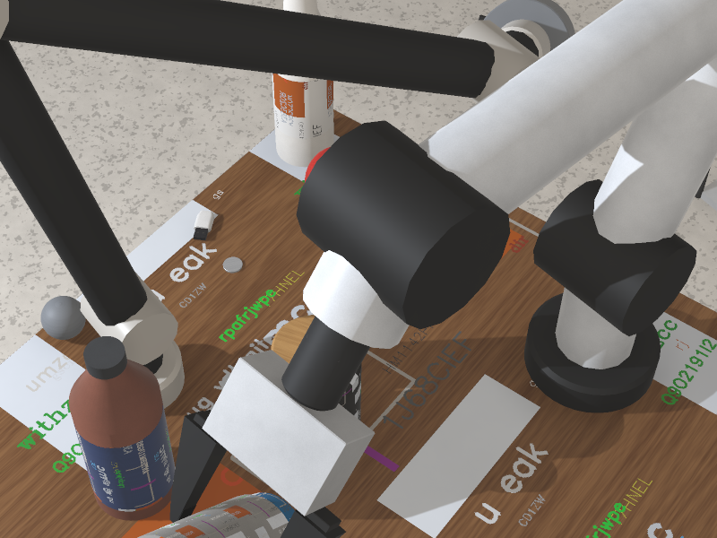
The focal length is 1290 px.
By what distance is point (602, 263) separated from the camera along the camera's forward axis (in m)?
1.012

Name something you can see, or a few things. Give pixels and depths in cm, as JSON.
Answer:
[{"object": "ball", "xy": [63, 317], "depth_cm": 114.6}, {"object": "USB stick", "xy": [203, 224], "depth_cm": 125.7}]

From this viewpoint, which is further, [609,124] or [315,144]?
[315,144]

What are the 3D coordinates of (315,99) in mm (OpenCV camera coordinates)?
(-41, -165, 1253)

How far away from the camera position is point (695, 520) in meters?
1.059

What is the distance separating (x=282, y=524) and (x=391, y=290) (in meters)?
0.236

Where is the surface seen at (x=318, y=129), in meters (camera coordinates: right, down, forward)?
(-0.040, -0.139, 1.286)

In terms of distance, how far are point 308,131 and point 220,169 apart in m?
1.005

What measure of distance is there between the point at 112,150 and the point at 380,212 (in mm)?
1624

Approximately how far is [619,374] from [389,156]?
0.432m

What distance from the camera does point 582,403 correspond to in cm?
111.4

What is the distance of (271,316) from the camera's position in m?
1.194

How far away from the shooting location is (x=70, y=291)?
2087mm

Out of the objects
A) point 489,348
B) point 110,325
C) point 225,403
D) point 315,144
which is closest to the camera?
point 225,403

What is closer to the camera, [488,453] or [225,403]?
[225,403]

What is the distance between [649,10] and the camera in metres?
0.840

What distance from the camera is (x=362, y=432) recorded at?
825mm

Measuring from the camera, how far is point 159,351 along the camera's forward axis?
107.5 centimetres
